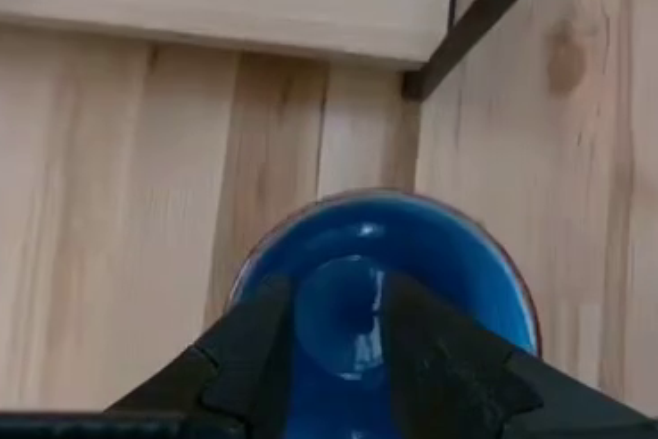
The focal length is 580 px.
Compared with the jaws, the dark blue mug is off to the right.
To be level with the dark blue mug, the gripper must still advance 59 millimeters.
